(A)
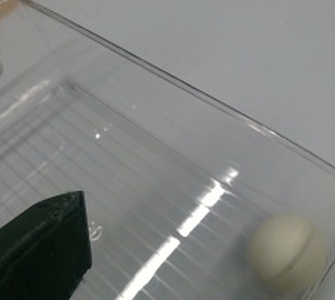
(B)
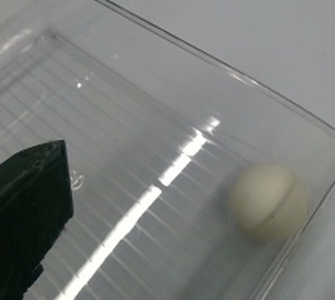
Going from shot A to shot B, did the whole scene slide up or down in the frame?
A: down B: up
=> B
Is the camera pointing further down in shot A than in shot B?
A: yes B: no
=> B
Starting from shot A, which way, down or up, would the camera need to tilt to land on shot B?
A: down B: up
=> A
